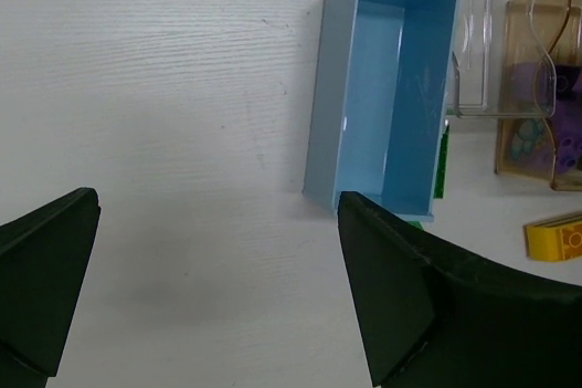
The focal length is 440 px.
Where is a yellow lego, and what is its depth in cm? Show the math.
Location: (562, 238)
Edge pixels: (556, 217), (566, 258)
Size in the image = √((566 - 556)² + (258 - 217)²) = 42 px
Actual size ≈ 3.6 cm
Distance = focal length × actual size / size in the image = 440 × 3.6 / 42 = 37.7 cm
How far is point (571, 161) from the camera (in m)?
0.34
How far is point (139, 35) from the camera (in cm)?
33.8
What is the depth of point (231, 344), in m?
0.37
